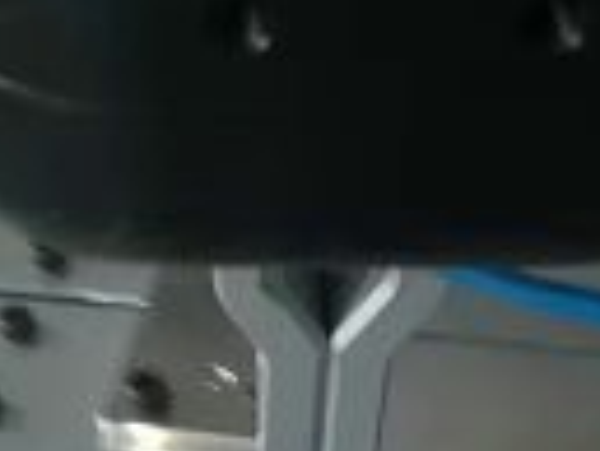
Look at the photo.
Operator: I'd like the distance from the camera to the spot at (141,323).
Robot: roughly 36.4cm
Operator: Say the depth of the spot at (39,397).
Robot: roughly 34.9cm
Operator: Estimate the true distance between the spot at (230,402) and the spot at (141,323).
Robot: roughly 3.9cm
